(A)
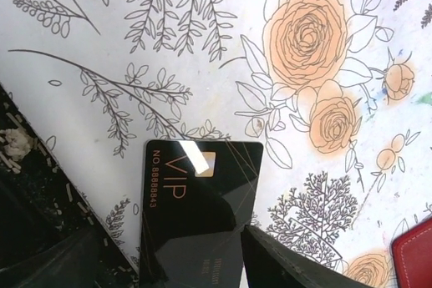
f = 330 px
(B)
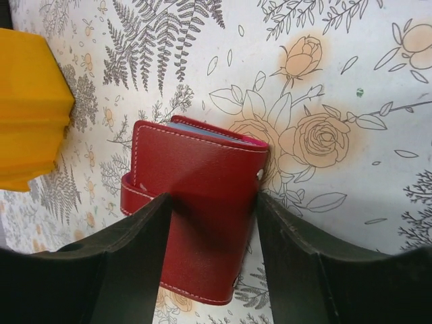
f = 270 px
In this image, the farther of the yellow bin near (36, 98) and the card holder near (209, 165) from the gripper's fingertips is the yellow bin.
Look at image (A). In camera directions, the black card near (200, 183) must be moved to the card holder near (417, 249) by 14 centimetres right, 4 centimetres down and 5 centimetres forward.
